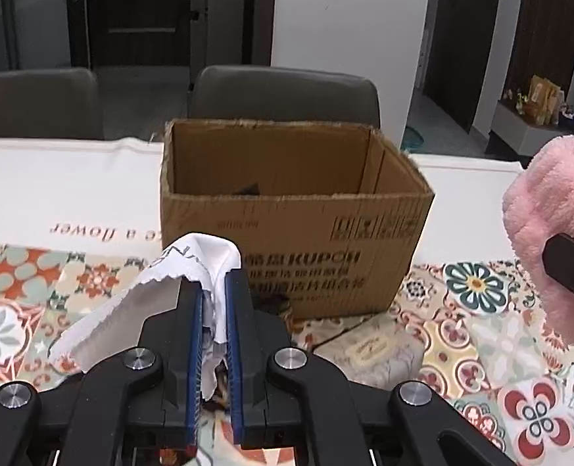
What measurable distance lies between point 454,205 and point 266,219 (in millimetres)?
428

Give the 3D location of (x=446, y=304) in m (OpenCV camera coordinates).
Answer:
(0.189, 0.087, 0.448)

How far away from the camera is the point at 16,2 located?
3.807 feet

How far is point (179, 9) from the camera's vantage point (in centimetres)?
282.8

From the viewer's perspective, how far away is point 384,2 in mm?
1282

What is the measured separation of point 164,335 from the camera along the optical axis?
95 millimetres

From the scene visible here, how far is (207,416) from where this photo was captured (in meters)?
0.31

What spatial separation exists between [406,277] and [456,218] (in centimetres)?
18.3

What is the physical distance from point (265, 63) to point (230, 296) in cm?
143.1

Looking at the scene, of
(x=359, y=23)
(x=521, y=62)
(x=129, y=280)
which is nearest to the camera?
(x=129, y=280)

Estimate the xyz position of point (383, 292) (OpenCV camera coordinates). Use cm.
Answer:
(9.9, 6.2, 40.2)

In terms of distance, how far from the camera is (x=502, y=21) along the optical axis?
2.24 meters

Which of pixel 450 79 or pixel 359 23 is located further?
pixel 450 79

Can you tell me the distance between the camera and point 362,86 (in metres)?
0.75

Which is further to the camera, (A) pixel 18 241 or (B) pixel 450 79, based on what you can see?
(B) pixel 450 79

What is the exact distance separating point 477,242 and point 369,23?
3.602 ft

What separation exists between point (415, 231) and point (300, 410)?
0.30 metres

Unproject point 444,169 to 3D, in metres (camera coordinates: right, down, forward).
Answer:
(0.301, -0.110, 0.717)

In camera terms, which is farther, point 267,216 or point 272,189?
point 272,189

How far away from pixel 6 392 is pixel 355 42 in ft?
5.03

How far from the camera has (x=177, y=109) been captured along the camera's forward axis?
8.310 feet

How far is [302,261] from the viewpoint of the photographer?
348mm

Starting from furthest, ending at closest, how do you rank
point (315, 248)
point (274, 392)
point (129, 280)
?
point (129, 280) > point (315, 248) > point (274, 392)
